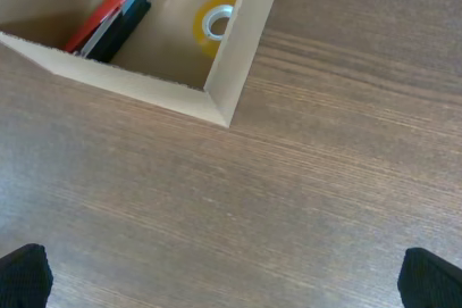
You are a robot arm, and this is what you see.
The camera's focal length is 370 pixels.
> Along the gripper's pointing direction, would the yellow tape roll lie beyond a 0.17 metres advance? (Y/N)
Y
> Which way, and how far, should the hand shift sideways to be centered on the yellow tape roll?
0.012 metres to the left
